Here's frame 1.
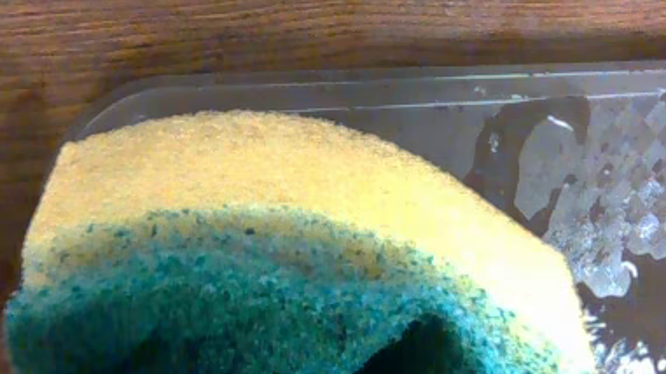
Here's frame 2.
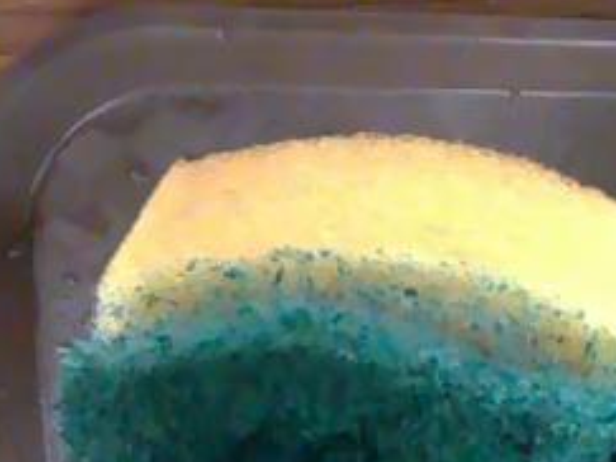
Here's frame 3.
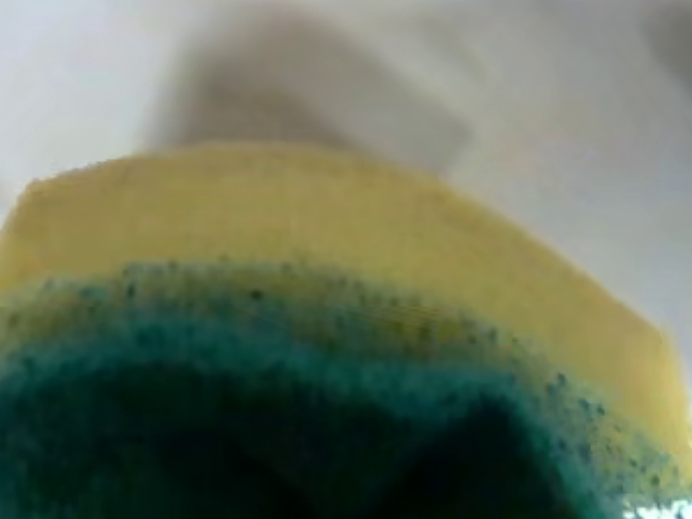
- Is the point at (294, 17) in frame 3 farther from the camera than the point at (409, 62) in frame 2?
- No.
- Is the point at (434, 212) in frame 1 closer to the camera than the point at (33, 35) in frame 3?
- Yes.
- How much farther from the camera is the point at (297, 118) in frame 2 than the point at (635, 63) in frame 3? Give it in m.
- 0.072 meters.
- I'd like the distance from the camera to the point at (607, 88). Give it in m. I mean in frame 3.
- 0.111 meters.
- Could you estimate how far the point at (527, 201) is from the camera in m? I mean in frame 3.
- 0.111 meters.
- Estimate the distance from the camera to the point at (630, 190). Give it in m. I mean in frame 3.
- 0.114 meters.
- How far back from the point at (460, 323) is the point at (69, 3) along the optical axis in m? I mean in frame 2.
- 0.115 meters.
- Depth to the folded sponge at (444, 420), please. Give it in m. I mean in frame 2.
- 0.069 meters.
